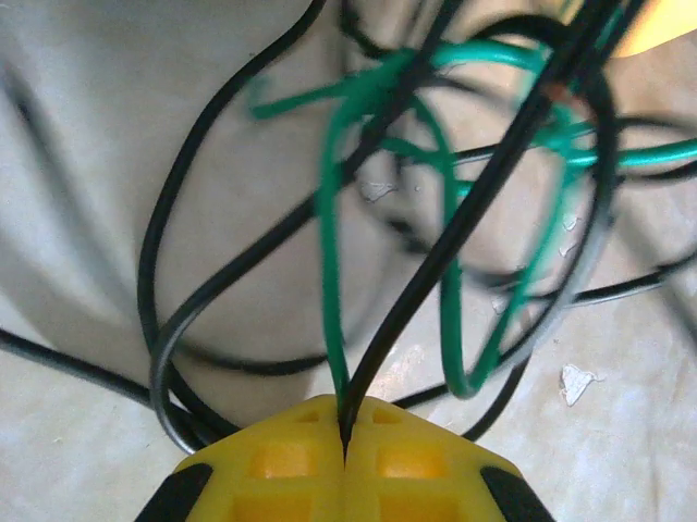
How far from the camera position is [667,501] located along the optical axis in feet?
0.53

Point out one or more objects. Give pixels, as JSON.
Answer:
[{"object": "green cable", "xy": [327, 250]}, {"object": "black cable", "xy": [463, 223]}]

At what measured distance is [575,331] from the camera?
14.9 centimetres

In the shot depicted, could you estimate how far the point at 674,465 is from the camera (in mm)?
165

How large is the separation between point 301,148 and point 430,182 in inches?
1.63

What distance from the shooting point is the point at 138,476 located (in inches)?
3.35

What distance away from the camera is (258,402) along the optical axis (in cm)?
9.7

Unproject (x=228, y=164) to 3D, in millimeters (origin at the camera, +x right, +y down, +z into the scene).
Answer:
(-27, -24, 101)

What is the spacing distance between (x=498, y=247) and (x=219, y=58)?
0.10 m

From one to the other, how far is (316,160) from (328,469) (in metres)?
0.07

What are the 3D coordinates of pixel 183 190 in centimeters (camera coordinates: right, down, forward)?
(-3.5, -1.7, 9.6)

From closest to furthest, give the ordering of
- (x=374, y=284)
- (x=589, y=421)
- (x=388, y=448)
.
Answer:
(x=388, y=448) < (x=374, y=284) < (x=589, y=421)

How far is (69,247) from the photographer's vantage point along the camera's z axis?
0.277 ft

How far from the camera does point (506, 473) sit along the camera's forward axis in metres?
0.06

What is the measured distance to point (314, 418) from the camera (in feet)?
0.27

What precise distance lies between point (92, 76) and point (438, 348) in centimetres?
10.8

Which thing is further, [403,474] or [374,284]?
[374,284]

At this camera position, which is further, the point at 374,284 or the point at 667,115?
the point at 667,115
